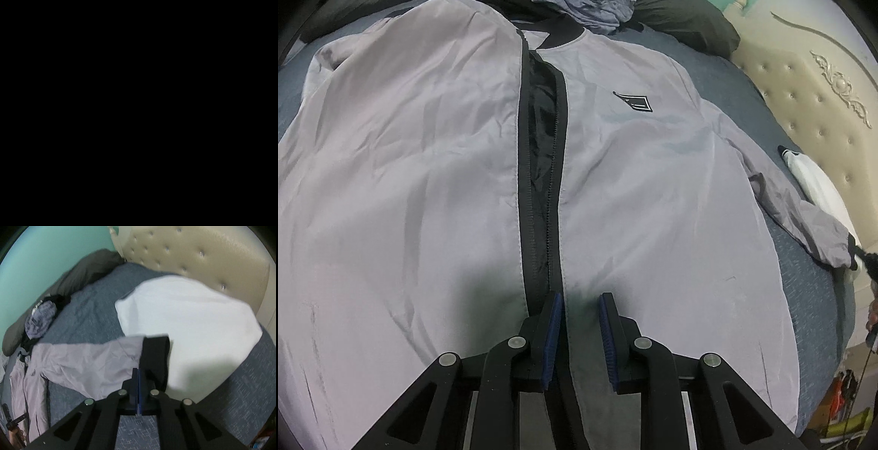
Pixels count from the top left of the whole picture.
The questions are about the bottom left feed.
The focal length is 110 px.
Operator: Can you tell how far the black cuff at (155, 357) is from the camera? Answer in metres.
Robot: 0.138 metres.
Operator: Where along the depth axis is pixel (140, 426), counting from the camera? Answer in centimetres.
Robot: 15.2 centimetres.
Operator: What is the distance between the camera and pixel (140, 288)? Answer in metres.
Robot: 0.327 metres.
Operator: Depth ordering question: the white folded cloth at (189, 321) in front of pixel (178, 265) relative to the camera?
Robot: Yes.
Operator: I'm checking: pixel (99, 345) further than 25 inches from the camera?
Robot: No.
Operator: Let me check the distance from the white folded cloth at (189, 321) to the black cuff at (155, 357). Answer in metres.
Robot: 0.097 metres.
